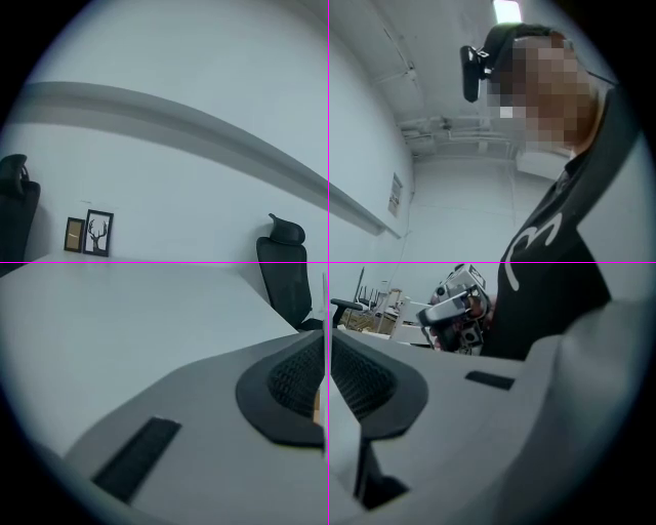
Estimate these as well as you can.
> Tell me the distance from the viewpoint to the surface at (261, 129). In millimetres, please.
615
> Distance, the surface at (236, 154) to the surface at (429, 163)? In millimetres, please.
2949
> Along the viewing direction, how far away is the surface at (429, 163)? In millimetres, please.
2154
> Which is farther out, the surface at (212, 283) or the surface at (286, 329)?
surface at (212, 283)
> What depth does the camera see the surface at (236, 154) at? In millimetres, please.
681
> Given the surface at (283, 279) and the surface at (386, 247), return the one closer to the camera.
surface at (283, 279)
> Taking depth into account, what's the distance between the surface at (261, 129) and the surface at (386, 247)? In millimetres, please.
2003
